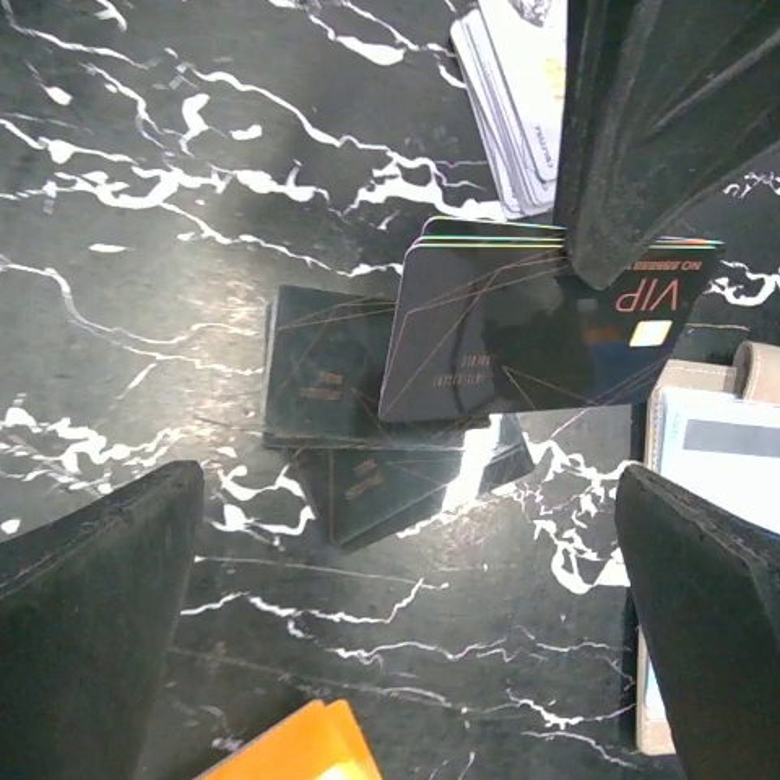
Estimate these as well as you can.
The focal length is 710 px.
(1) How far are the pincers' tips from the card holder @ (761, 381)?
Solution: Around 20.1 cm
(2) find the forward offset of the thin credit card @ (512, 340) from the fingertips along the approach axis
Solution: Around 4.4 cm
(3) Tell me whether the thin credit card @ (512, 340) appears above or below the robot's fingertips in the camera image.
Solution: Above
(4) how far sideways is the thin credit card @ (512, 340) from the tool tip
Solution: Right: 2.7 cm
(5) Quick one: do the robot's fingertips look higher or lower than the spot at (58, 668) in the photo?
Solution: Higher
